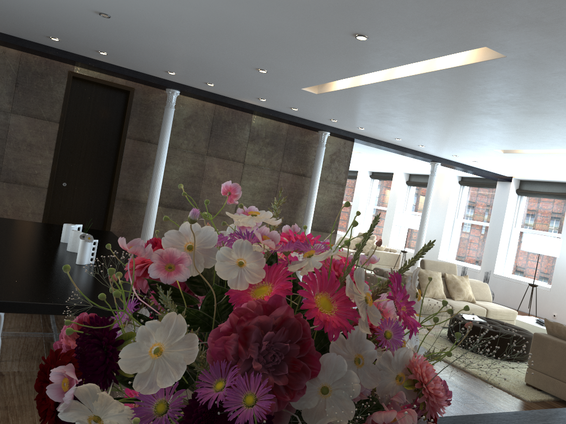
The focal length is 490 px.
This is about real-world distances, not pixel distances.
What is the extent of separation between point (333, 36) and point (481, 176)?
28.0 feet

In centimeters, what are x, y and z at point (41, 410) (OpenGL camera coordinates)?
(-28, -23, -57)

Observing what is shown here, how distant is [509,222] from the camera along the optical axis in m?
11.8

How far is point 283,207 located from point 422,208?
21.9 ft

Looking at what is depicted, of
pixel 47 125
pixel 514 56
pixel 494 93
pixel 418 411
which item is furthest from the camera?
pixel 47 125

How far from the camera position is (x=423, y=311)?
709 cm

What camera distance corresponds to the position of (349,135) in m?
9.34

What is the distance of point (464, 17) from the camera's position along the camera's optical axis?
138 inches

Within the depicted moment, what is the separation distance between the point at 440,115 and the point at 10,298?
5.71 metres

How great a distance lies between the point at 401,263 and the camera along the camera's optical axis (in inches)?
569

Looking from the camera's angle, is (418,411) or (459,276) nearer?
(418,411)

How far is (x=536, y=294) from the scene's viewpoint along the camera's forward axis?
35.1 ft

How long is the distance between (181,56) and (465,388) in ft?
16.1

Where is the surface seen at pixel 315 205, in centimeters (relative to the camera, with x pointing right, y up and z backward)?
(65, 14, -967)

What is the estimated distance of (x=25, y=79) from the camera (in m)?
7.12

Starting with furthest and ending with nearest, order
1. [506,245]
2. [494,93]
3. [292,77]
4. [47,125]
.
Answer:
[506,245] → [47,125] → [292,77] → [494,93]

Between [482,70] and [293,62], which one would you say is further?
[293,62]

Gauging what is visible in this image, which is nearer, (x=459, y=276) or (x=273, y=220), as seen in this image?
(x=273, y=220)

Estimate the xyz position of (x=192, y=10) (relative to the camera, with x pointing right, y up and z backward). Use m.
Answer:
(-0.81, 1.80, -4.39)

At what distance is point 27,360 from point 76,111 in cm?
513

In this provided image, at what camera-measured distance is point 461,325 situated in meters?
6.35

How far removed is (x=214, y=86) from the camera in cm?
752

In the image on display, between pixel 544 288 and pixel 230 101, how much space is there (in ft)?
25.5
